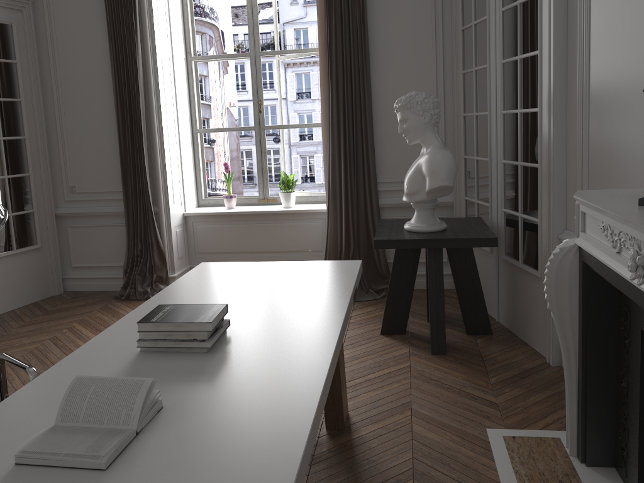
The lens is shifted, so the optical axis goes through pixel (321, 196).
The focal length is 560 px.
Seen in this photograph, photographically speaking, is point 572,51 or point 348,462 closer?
point 348,462

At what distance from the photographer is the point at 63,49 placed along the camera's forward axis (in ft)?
16.9

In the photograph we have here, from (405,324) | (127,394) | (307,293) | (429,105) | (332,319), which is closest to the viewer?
(127,394)

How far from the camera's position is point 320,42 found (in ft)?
15.4

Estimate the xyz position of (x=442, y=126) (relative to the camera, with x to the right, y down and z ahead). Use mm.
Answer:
(1024, -598, 4729)

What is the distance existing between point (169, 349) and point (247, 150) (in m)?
6.86

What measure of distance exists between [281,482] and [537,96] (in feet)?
9.21

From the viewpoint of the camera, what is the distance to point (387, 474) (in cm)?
235

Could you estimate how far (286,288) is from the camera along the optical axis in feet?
8.27

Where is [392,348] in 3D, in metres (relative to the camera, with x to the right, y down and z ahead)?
(0.46, 1.00, 3.65)

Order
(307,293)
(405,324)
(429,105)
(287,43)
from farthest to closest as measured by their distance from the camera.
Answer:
1. (287,43)
2. (405,324)
3. (429,105)
4. (307,293)

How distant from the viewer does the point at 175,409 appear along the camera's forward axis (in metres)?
1.47

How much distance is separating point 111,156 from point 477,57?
337 centimetres

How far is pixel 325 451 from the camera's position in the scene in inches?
100.0

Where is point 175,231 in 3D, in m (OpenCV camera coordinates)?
(-1.40, 0.34, 5.30)

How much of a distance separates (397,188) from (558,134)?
189 cm

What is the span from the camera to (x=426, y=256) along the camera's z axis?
155 inches

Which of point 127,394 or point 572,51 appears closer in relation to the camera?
point 127,394

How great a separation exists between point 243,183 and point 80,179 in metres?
3.52

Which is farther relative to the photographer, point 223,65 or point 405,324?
point 223,65

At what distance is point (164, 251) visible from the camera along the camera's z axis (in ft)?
16.9

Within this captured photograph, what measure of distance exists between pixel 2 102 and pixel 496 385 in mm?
4510

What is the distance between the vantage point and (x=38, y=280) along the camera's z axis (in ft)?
16.9
